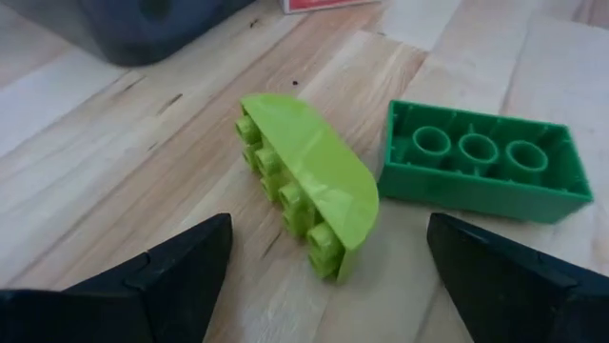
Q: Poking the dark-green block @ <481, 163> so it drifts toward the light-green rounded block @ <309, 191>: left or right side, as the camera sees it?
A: right
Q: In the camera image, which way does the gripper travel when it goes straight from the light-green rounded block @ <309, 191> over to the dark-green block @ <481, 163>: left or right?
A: right
